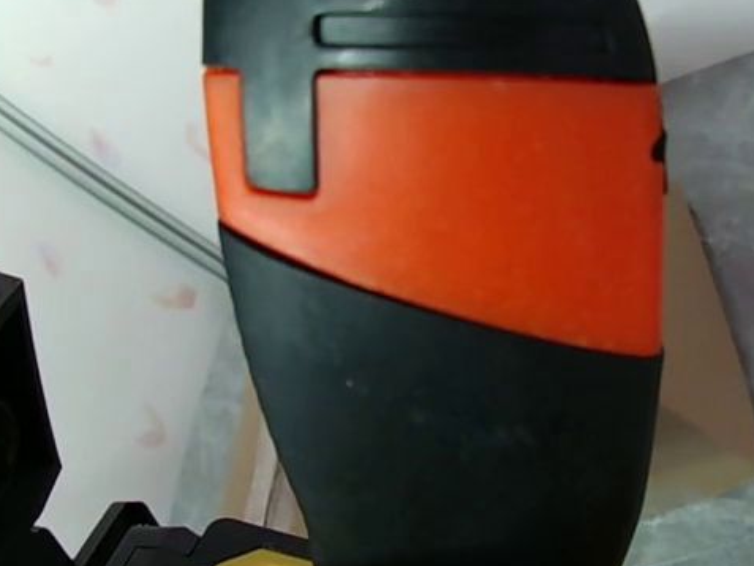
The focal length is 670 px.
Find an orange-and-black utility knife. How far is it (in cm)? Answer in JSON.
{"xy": [432, 95], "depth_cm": 4.6}
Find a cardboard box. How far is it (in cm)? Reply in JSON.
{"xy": [708, 441], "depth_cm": 28.8}
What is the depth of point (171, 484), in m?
0.818
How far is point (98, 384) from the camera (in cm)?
77.7
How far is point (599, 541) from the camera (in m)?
0.064
